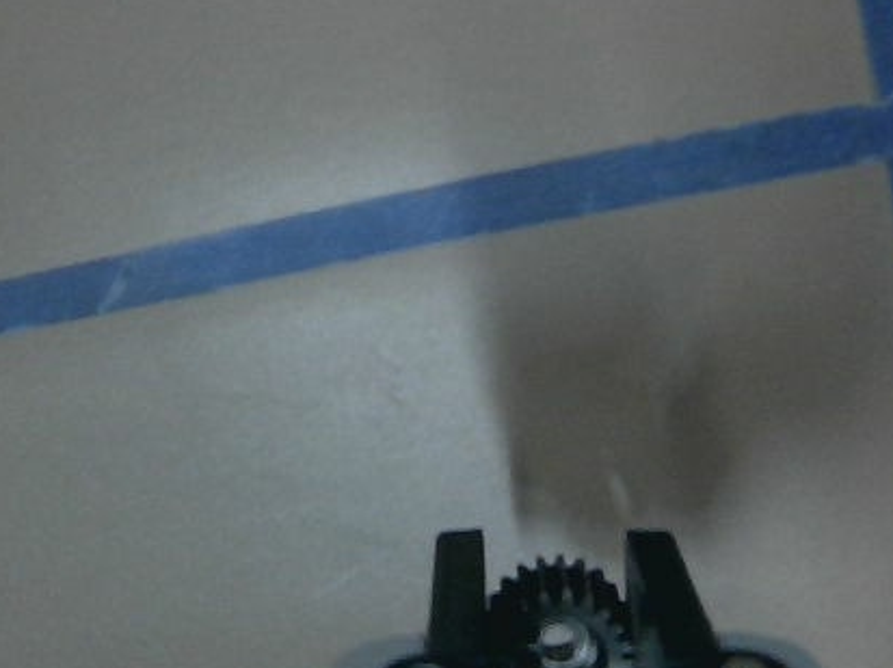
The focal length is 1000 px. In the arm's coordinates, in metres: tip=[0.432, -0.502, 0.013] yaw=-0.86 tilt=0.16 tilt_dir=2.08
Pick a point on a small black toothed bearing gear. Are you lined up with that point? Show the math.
Small black toothed bearing gear: pixel (558, 617)
Where the gripper would land: (554, 598)
Error right in the image: about 0.002 m
Error up in the image: about 0.006 m
Image right, in the arm's axes = (cos(yaw), sin(yaw)) = (cos(-0.86), sin(-0.86)) = (0.652, -0.758)
Image up, in the arm's axes = (-sin(yaw), cos(yaw)) = (0.758, 0.652)
Move = error right * image right + error up * image up = 0.002 * (0.652, -0.758) + 0.006 * (0.758, 0.652) = (0.006, 0.002) m
New position = tip + move = (0.432, -0.502) + (0.006, 0.002) = (0.438, -0.500) m
Length of the move = sqrt(0.006^2 + 0.002^2) = 0.006 m
Lined up (within 0.02 m)? 0.006 < 0.02, so yes
